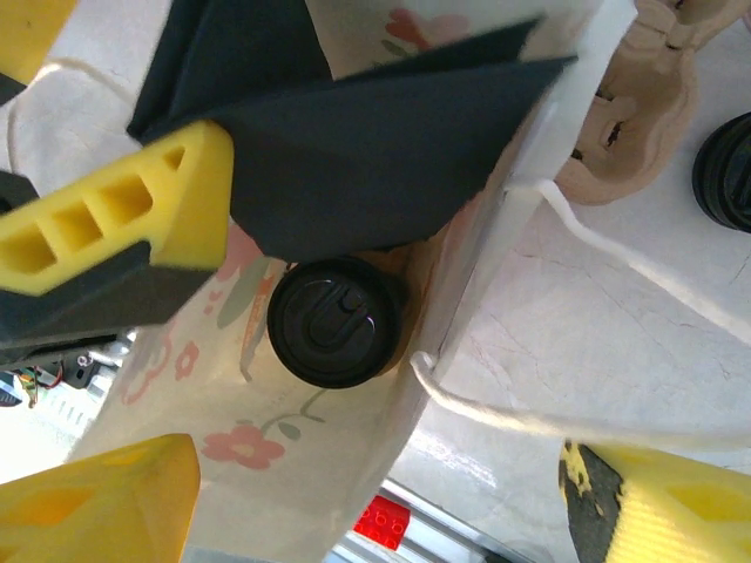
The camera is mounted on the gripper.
1. Sideways bump of the pulp cup carrier with the gripper: trailing edge is right or left, camera view?
left
2. If the photo were rotated a quarter turn counterclockwise, would the loose black lid end up nearer the top or bottom?
top
